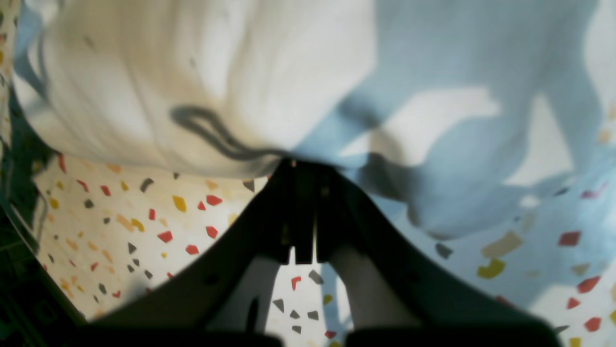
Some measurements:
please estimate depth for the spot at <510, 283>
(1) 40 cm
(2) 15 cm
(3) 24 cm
2

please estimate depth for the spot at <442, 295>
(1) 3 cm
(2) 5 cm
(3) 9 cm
2

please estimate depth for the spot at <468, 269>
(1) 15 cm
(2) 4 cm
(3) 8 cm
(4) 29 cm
1

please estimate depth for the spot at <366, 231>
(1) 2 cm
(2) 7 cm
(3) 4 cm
2

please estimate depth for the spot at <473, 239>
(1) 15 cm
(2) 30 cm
1

